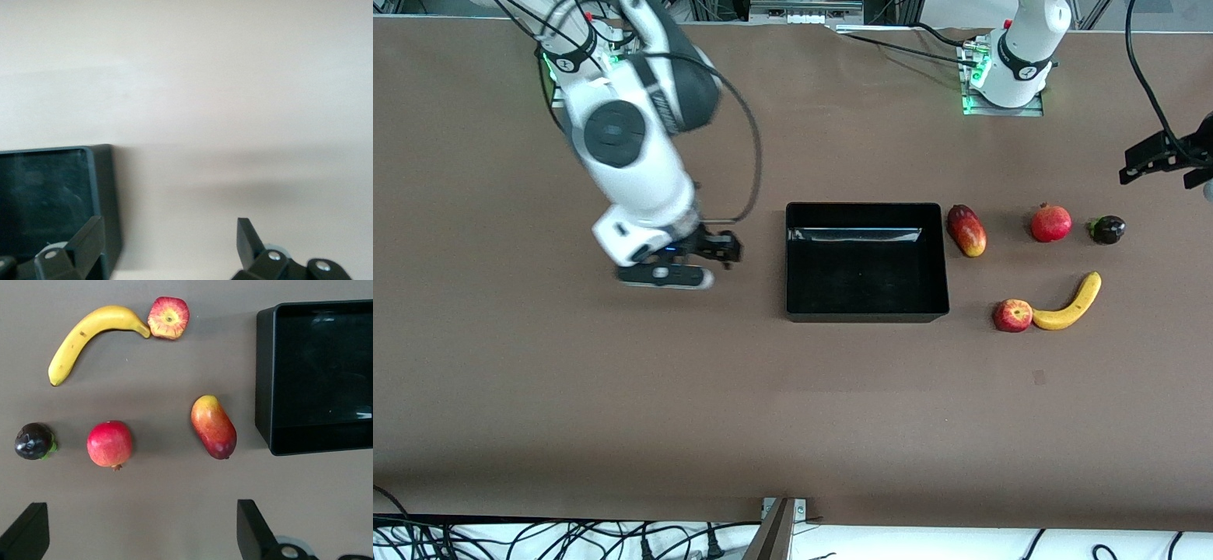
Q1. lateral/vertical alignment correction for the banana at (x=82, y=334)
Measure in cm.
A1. 12.3 to the left, 11.4 up

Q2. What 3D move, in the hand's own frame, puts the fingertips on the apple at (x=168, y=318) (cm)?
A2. 1.5 to the right, 13.8 up, 34.1 forward

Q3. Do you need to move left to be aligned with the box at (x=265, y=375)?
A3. no

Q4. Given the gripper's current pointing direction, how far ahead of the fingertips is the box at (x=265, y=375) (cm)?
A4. 35.5

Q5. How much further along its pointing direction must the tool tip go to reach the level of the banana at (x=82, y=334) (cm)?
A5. 35.7

